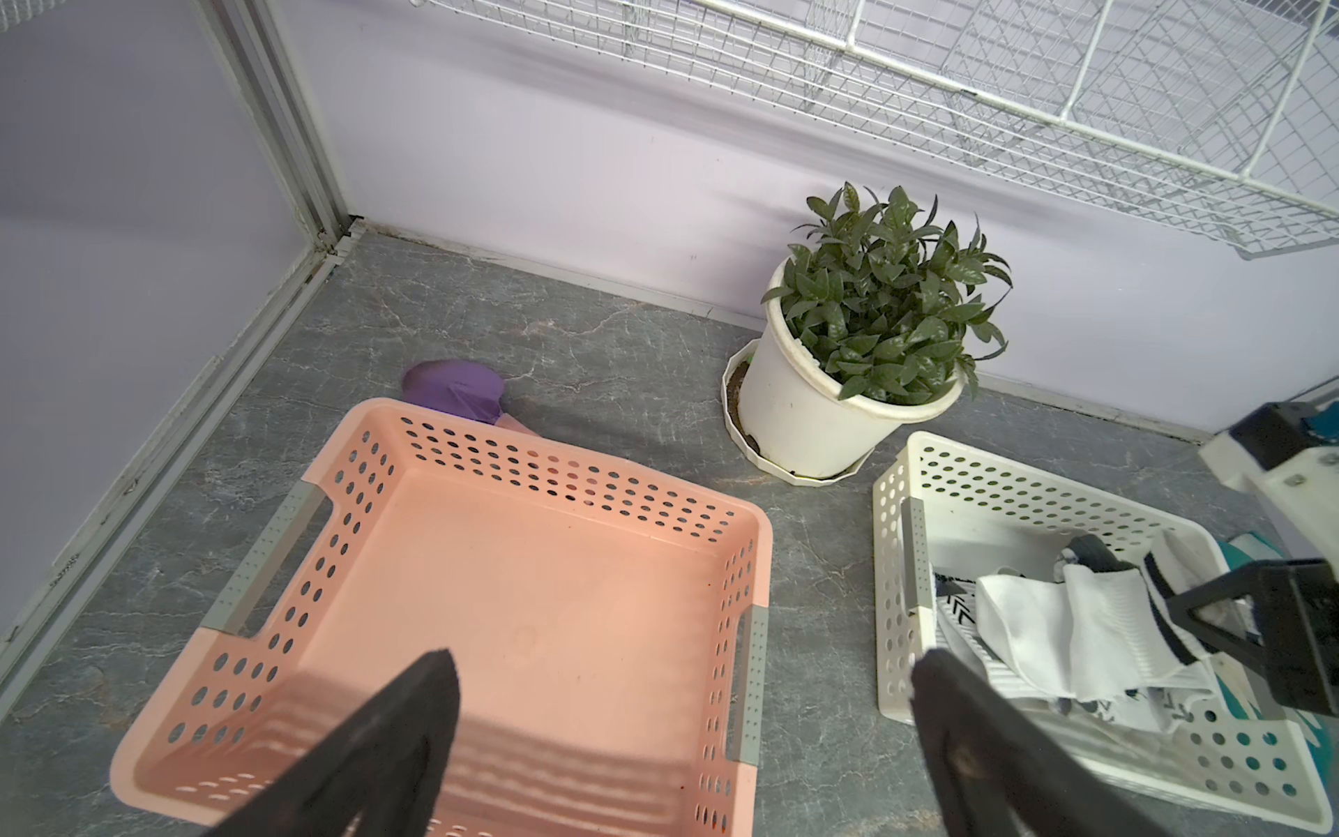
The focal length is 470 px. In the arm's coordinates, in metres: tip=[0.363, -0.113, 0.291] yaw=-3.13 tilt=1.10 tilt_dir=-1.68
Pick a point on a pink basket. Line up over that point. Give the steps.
Pink basket: at (509, 547)
Spot straight below the gripper: (581, 743)
Error right in the picture ≈ -0.069 m
Error up in the picture ≈ 0.119 m
Picture right, in the arm's axes = (cos(yaw), sin(yaw)) = (cos(-3.13), sin(-3.13)) = (-1.000, -0.012)
Picture up, in the arm's axes = (-sin(yaw), cos(yaw)) = (0.012, -1.000)
Move = error right × picture right + error up × picture up = -0.069 × (-1.000, -0.012) + 0.119 × (0.012, -1.000) = (0.070, -0.118) m
New position = tip + move = (0.363, -0.113) + (0.070, -0.118) = (0.433, -0.231) m
Distance to move = √(0.070² + (-0.118)²) = 0.137 m
Lined up before moving (within 0.02 m)? 0.137 ≥ 0.02, so no
